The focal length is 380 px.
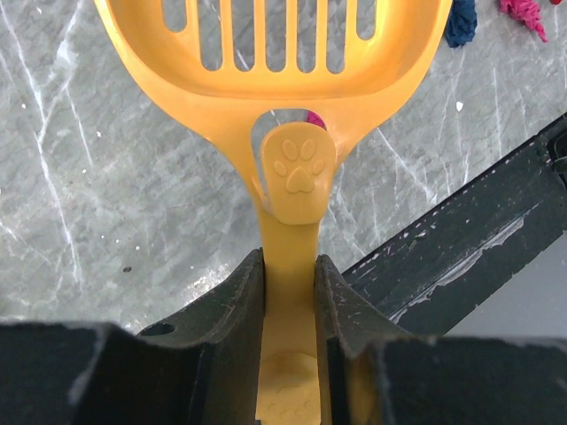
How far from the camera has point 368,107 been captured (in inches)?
4.60

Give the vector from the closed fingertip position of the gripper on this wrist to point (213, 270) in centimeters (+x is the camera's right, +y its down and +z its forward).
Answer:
(-6.2, 3.0, 17.3)

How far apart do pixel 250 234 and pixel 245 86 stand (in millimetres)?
209

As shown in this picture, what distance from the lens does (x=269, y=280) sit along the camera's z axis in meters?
0.13

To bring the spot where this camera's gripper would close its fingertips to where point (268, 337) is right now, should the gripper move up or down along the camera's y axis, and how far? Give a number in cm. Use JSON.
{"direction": "down", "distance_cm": 2.6}

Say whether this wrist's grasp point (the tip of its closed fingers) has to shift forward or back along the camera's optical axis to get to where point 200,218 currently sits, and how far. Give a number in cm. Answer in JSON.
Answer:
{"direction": "forward", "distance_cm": 16.7}

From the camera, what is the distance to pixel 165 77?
115 mm

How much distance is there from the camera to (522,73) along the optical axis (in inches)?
15.17

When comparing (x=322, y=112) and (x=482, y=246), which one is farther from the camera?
(x=482, y=246)

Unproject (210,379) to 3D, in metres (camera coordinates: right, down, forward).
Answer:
(-0.012, 0.027, 0.062)

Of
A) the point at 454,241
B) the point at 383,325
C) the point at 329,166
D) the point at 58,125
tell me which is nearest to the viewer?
the point at 383,325

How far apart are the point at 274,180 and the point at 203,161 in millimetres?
210

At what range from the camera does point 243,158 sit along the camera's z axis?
12.2 cm

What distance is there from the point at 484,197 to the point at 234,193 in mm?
257

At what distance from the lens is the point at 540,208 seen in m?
0.40

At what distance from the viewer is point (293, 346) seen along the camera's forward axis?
0.14 m

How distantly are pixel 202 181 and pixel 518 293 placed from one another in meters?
0.36

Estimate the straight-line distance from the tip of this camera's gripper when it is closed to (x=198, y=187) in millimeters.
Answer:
183

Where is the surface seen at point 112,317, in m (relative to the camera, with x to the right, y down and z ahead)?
(-0.132, 0.082, 0.306)

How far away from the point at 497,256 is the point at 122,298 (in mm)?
364

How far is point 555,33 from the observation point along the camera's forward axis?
0.39m

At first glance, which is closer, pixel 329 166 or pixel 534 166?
pixel 329 166

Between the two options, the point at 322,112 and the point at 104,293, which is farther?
the point at 104,293

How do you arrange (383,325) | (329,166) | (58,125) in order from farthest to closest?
(58,125) > (329,166) > (383,325)

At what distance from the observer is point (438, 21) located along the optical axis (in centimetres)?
11.4

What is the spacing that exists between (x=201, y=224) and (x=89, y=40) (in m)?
0.16

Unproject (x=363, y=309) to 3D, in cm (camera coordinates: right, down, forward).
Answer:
(1.9, 2.3, 8.9)
